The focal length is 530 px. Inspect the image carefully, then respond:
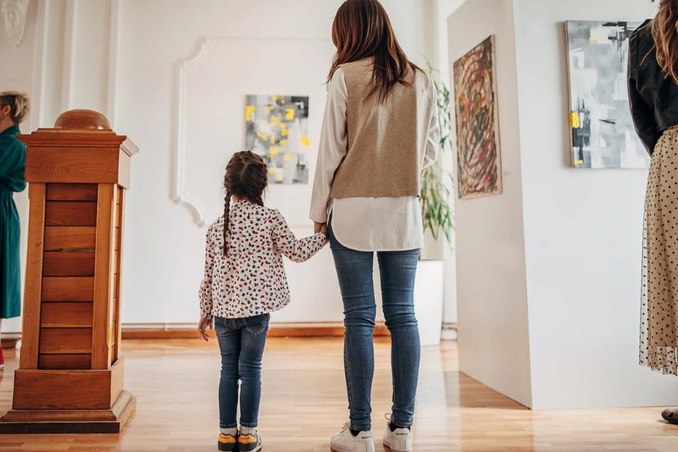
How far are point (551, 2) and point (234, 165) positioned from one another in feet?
4.86

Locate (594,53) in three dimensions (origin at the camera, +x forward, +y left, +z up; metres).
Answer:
(2.11, -1.02, 0.69)

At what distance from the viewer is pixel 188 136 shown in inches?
153

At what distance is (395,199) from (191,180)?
2.70 metres

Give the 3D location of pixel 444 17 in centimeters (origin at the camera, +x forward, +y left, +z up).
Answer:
(399, -80, 158)

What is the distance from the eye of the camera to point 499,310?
2272 mm

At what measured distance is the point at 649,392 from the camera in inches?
81.0

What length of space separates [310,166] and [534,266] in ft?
7.14

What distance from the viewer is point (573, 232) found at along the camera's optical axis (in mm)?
2084

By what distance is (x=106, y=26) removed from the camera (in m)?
3.84

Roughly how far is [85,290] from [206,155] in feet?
7.34

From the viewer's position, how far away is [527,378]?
2.04 metres

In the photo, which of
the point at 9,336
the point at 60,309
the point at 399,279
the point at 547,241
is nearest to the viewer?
the point at 399,279

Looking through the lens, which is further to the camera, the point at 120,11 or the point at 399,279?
the point at 120,11

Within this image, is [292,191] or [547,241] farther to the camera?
[292,191]

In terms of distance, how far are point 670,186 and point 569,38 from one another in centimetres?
88

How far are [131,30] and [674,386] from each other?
12.9 feet

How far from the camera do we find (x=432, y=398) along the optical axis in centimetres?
218

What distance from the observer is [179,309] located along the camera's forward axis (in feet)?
12.4

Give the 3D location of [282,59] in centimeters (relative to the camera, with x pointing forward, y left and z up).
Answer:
(395, 43, 125)

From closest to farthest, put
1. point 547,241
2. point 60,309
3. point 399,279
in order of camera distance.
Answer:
point 399,279, point 60,309, point 547,241

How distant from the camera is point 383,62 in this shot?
4.90 ft

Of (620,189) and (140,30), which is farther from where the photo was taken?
(140,30)
